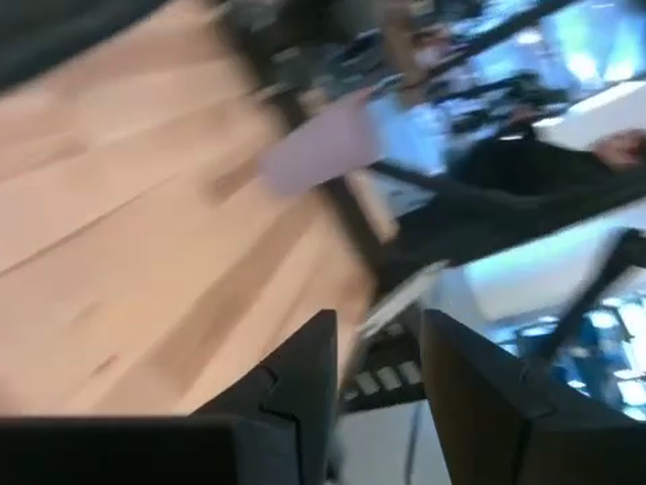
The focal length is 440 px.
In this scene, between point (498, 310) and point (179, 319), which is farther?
point (498, 310)

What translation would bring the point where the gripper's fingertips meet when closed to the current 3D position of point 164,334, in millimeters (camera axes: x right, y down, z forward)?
(-130, 46, 211)

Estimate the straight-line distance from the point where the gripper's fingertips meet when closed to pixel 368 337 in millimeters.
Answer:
481

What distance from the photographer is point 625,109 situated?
3.592 meters

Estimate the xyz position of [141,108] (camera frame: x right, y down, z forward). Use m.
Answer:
(-0.155, -0.115, 0.382)

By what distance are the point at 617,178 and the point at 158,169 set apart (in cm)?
51.0

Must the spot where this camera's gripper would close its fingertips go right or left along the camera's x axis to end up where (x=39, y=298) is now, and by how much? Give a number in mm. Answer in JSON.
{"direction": "left", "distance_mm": 180}

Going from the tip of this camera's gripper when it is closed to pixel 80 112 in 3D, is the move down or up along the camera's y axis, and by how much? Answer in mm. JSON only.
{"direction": "up", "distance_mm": 115}

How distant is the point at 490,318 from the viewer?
433.7cm

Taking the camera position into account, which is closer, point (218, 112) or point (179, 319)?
point (179, 319)

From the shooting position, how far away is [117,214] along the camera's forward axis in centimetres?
32.4

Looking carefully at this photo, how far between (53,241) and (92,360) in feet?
0.253

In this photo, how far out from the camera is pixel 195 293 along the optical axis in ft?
1.179

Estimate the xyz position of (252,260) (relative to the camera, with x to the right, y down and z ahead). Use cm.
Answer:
(-6.9, 1.8, 43.5)

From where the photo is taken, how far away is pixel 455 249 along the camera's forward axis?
59.9cm

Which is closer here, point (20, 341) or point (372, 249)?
point (20, 341)

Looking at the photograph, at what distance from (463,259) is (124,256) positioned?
0.439m

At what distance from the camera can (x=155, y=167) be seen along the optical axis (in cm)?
37.1

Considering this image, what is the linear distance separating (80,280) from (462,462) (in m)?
0.272

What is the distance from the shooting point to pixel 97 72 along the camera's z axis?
0.356 m

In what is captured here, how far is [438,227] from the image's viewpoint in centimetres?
66.1

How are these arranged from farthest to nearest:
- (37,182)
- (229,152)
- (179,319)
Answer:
(229,152), (179,319), (37,182)

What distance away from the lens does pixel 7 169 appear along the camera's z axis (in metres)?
0.271

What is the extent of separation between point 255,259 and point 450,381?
0.367m

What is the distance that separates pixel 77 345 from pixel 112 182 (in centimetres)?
12.4

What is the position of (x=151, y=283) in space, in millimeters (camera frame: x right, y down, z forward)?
(-126, 30, 327)

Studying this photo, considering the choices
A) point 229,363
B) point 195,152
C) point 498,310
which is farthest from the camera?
point 498,310
